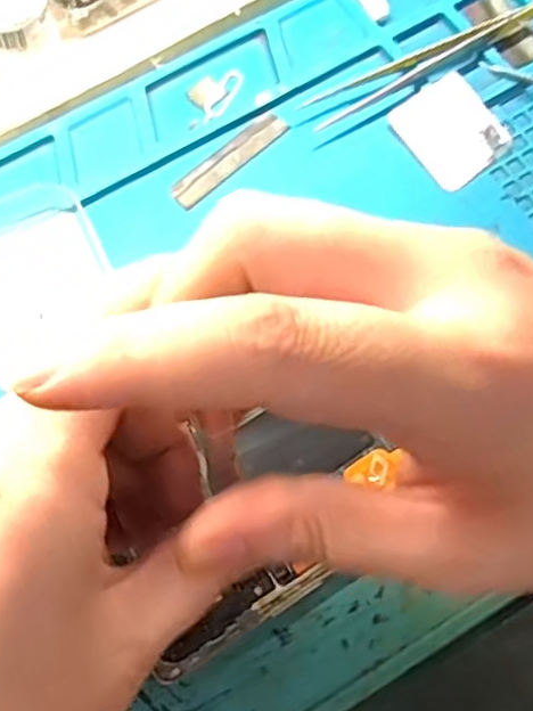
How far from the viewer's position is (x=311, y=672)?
0.744 ft

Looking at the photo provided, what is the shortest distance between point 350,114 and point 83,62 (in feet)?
0.396

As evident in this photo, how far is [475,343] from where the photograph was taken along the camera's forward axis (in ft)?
0.425

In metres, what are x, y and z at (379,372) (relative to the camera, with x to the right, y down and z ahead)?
(0.018, 0.003, 0.122)

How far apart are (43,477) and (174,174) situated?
0.187 m

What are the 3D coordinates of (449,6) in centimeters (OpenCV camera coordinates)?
(7.7, -14.9, 33.0)

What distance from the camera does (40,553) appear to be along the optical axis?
13.3cm

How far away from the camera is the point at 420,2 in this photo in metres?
0.332

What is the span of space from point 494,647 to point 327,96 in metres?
0.222

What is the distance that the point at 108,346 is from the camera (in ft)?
0.397

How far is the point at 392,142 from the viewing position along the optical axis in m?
0.304

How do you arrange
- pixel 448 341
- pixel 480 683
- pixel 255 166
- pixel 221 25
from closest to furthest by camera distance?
1. pixel 448 341
2. pixel 480 683
3. pixel 255 166
4. pixel 221 25

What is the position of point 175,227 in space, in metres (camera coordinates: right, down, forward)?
(-0.036, -0.050, 0.285)

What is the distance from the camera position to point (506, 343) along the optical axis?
0.131m

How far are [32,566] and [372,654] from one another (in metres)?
0.136

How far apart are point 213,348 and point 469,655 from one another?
0.162 m

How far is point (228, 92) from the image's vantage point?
0.312 m

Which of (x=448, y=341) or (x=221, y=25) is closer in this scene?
(x=448, y=341)

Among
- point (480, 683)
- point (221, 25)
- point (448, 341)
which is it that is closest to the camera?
point (448, 341)

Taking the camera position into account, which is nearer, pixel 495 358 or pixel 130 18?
pixel 495 358

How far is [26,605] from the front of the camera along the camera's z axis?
13.1 centimetres

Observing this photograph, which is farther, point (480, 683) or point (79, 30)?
point (79, 30)

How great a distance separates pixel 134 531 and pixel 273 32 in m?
0.228
